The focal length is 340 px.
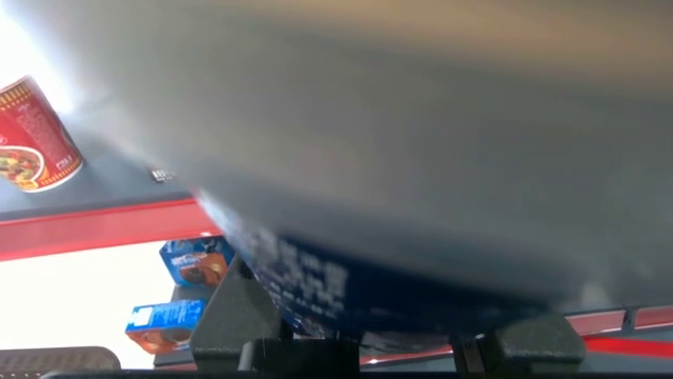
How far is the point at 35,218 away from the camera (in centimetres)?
31.4

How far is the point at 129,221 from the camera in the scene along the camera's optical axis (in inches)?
12.67

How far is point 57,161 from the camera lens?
12.81 inches

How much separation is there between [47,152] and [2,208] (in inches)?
2.74

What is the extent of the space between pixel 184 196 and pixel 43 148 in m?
0.13

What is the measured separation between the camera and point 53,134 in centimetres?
31.6

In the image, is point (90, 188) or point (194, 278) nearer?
point (90, 188)

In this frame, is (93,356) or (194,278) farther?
(194,278)

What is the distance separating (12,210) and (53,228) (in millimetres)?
44

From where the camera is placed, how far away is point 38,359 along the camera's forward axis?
26.8 centimetres

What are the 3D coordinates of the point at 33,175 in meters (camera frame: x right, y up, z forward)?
(-0.286, 0.019, 0.319)

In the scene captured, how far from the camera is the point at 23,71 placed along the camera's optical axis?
288 mm

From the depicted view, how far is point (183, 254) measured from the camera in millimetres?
595

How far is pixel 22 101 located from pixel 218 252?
36.1 cm

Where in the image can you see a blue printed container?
[314, 279]

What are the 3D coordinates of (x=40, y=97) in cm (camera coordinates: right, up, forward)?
(-26.3, 8.6, 30.1)

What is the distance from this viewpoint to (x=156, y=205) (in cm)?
31.8
